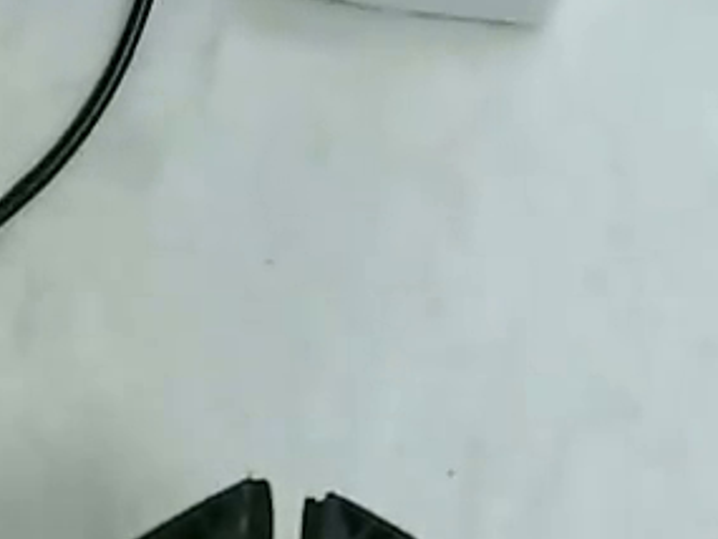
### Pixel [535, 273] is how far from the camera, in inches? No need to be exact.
Depth: 8 in.

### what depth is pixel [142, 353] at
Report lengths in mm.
I'd say 201 mm.

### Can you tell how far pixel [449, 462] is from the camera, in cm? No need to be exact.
20 cm from the camera.

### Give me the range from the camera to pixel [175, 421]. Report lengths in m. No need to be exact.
I'd estimate 0.20 m.

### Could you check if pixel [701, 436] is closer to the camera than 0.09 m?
No.

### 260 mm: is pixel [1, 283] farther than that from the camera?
No.

